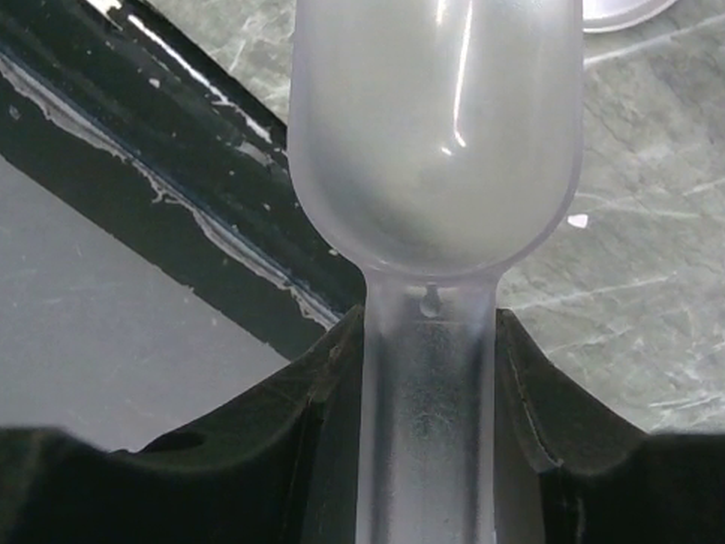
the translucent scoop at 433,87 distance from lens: 4.7 inches
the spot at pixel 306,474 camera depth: 3.0 inches
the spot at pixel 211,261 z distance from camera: 14.5 inches
